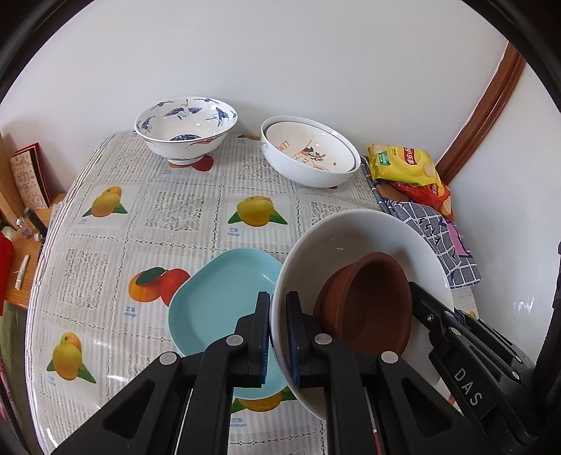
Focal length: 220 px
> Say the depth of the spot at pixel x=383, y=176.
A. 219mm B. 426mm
B. 426mm
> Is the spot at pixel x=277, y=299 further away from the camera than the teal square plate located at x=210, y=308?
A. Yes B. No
B. No
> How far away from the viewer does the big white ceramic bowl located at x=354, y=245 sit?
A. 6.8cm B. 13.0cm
B. 13.0cm
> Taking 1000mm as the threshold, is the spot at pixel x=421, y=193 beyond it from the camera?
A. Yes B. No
B. No
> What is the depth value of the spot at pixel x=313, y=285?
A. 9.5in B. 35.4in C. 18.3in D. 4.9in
D. 4.9in
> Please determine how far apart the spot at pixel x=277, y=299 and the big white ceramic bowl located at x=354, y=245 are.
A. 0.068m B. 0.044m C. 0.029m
A. 0.068m
